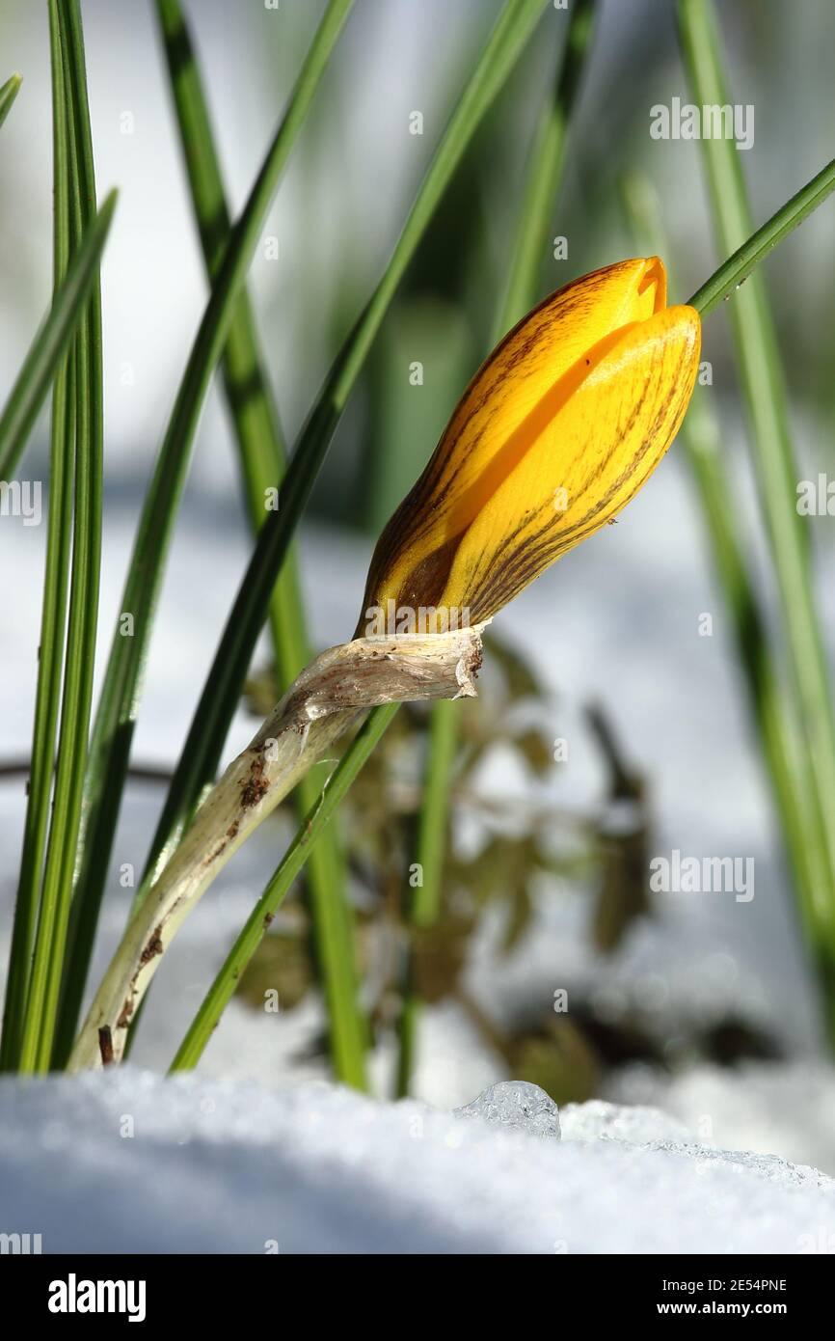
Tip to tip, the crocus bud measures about three centimetres.
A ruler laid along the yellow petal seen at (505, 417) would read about three centimetres.
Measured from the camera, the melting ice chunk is sixteen centimetres away.
